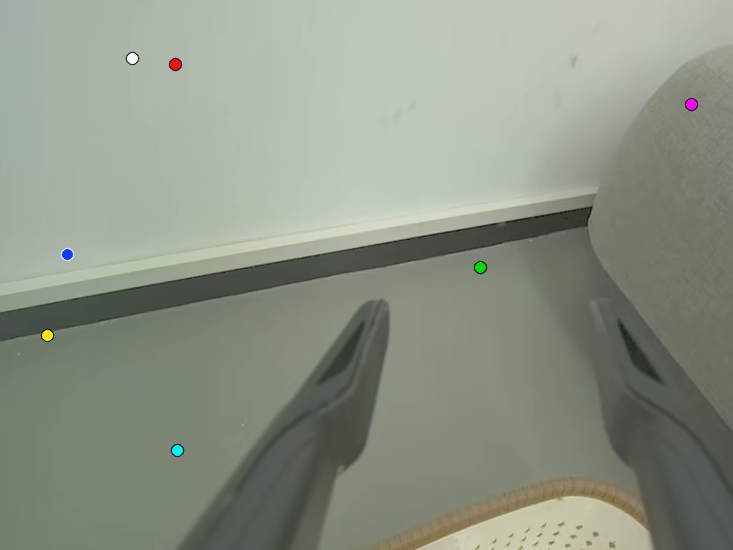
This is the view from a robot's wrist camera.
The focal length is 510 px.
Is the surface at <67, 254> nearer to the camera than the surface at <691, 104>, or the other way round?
surface at <691, 104>
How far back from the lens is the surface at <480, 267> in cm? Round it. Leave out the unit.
64
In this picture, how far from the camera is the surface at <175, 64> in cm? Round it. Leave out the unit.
44
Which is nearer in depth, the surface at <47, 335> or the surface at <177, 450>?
surface at <177, 450>
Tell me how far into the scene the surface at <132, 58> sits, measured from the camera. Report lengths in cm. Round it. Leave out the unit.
43
